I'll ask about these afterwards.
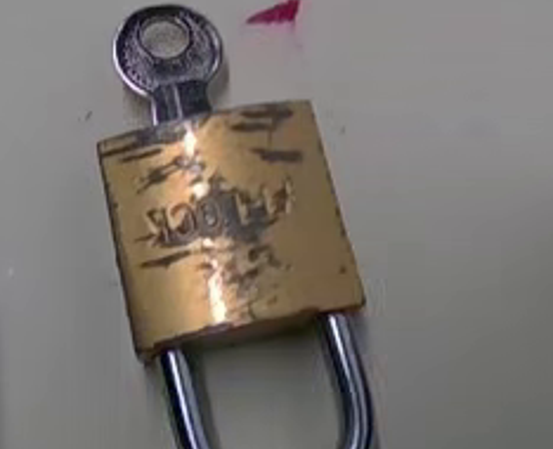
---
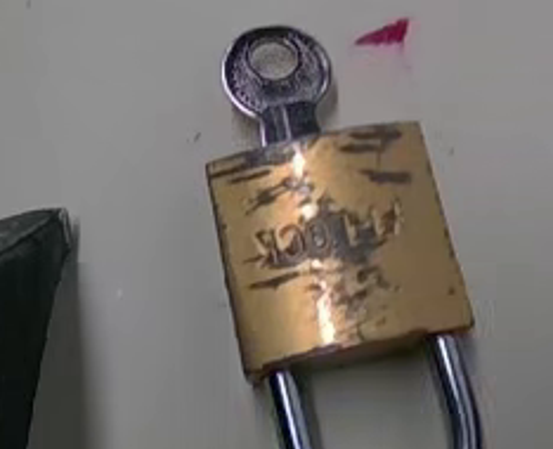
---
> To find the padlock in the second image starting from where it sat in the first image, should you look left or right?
right
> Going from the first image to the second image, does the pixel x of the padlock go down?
no
